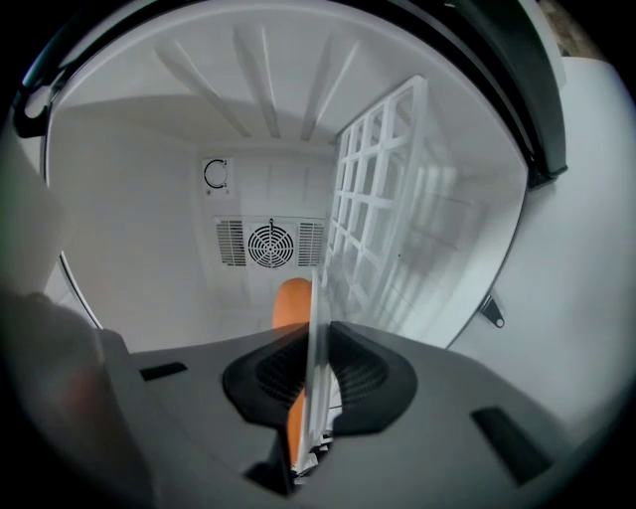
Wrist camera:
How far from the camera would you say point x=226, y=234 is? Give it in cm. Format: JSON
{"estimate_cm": 23.5}
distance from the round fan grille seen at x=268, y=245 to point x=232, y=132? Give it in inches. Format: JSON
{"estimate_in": 7.1}
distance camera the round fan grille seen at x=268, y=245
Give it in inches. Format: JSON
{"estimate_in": 10.0}
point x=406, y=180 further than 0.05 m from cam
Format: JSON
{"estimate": true}
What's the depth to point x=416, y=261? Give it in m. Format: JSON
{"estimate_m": 0.232}
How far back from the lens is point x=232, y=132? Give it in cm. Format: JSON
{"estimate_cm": 14.0}
